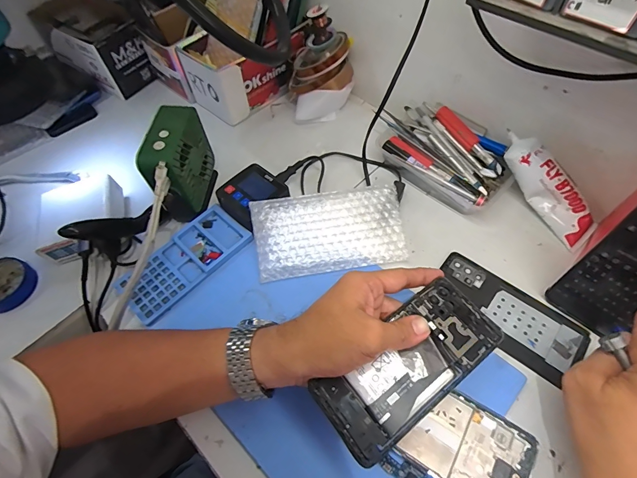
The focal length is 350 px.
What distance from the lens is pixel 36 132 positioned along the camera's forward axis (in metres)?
0.527

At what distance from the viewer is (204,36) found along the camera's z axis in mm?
521

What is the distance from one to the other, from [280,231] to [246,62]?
0.259 m

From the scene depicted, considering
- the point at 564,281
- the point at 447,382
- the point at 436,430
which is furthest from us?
the point at 564,281

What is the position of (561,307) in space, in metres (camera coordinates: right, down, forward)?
(0.254, 0.072, 0.369)

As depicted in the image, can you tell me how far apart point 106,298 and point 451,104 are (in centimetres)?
49.1

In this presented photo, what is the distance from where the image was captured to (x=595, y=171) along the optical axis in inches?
15.27

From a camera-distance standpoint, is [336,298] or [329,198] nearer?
[336,298]

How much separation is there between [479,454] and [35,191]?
2.037 feet

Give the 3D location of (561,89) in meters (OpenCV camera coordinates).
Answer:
(0.256, -0.157, 0.370)

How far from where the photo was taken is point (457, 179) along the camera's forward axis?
1.447 ft

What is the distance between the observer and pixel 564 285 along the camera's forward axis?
357 millimetres

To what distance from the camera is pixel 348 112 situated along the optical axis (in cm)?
55.2

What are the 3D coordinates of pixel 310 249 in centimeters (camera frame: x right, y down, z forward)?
(-0.9, 1.1, 39.4)

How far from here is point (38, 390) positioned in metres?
0.279

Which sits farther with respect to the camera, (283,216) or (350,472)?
(283,216)

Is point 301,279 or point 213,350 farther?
point 301,279

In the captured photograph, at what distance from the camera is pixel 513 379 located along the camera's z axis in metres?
0.334

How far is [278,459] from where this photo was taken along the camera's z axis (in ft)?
1.008

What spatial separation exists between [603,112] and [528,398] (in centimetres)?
29.2

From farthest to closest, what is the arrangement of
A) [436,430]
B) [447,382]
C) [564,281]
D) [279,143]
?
[279,143] > [564,281] > [436,430] > [447,382]

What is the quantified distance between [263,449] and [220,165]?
36.0 cm

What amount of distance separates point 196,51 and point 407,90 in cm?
31.0
